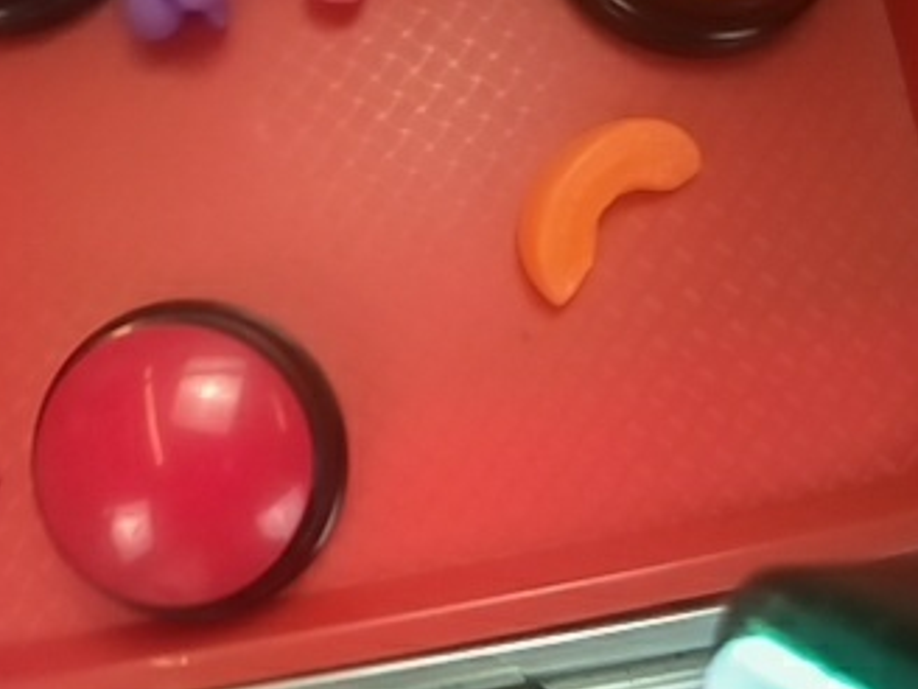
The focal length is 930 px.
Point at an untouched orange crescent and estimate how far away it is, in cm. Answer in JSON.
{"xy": [603, 203], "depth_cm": 25.8}
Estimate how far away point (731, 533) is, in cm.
25.4
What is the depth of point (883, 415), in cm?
26.0
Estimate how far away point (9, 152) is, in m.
0.271
